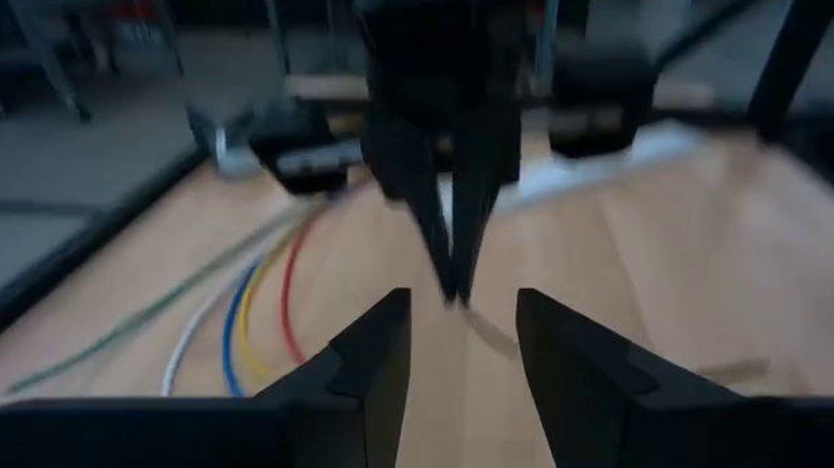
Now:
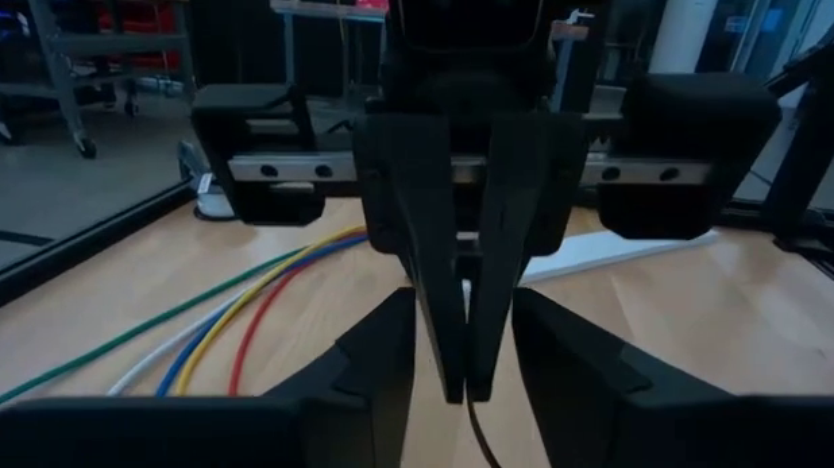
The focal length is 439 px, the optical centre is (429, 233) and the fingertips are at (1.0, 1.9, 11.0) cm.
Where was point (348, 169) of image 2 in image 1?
[358, 155]
